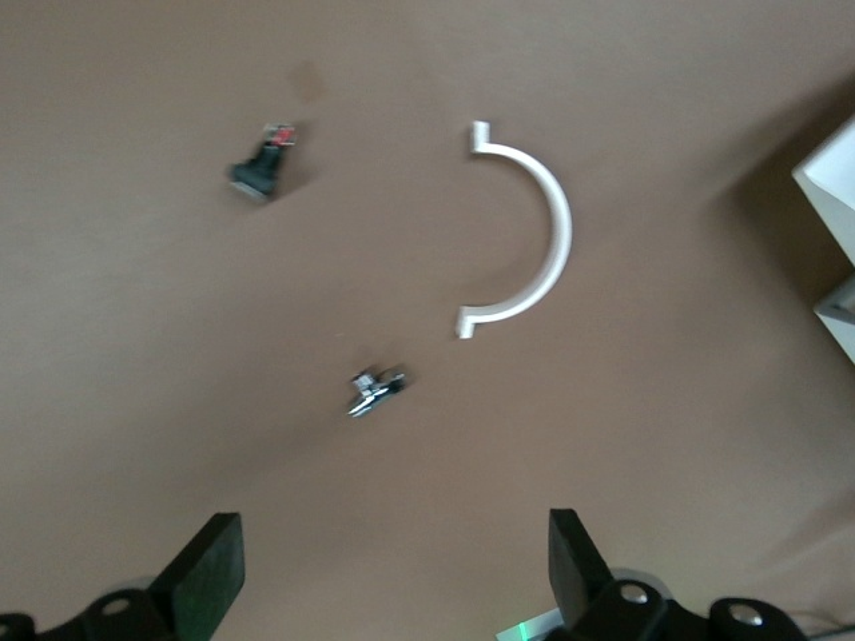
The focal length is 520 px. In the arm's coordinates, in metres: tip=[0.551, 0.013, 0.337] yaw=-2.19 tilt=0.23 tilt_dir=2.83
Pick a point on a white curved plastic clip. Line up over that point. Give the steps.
White curved plastic clip: at (539, 287)
Where the gripper would land: (394, 283)
Gap right in the picture ~ 0.137 m
Gap up in the picture ~ -0.006 m
Picture right, in the arm's axes = (cos(yaw), sin(yaw)) = (cos(-2.19), sin(-2.19)) = (-0.580, -0.814)
Picture up, in the arm's axes = (-sin(yaw), cos(yaw)) = (0.814, -0.580)
Move = gap right * picture right + gap up * picture up = 0.137 * (-0.580, -0.814) + (-0.006) * (0.814, -0.580) = (-0.084, -0.108) m
New position = tip + move = (0.551, 0.013) + (-0.084, -0.108) = (0.467, -0.095) m
Distance to move = sqrt((-0.084)**2 + (-0.108)**2) = 0.137 m
Lined up before the move (within 0.02 m)? 0.137 >= 0.02, so no
